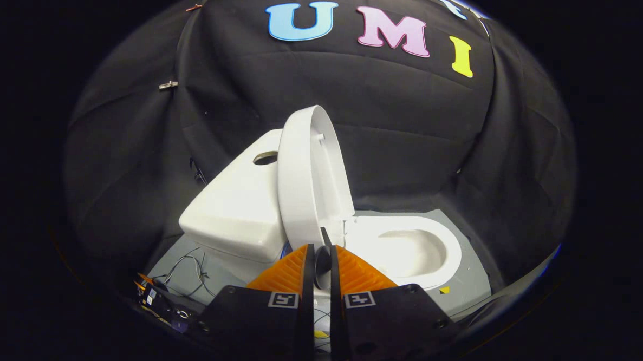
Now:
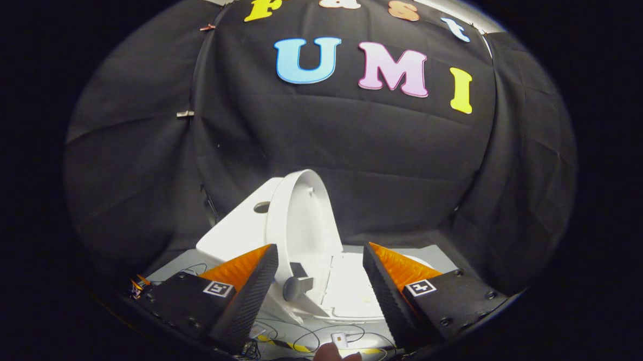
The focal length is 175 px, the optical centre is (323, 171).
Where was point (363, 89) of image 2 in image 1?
[363, 45]
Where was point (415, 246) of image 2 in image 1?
[420, 210]
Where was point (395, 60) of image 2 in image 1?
[395, 23]
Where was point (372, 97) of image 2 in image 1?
[373, 53]
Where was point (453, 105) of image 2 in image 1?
[455, 68]
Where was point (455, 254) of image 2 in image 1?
[460, 219]
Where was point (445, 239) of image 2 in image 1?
[448, 203]
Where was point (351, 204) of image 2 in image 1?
[354, 165]
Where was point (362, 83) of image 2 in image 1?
[361, 40]
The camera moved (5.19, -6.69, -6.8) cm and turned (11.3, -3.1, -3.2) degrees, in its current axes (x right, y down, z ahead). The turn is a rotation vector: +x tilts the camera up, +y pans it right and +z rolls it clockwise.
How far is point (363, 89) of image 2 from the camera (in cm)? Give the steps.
Match in image 1: (363, 45)
Lens distortion: too large to triangulate
Depth ≈ 72.3 cm
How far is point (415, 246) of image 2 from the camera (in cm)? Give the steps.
Match in image 1: (420, 210)
Lens distortion: too large to triangulate
Depth ≈ 114.8 cm
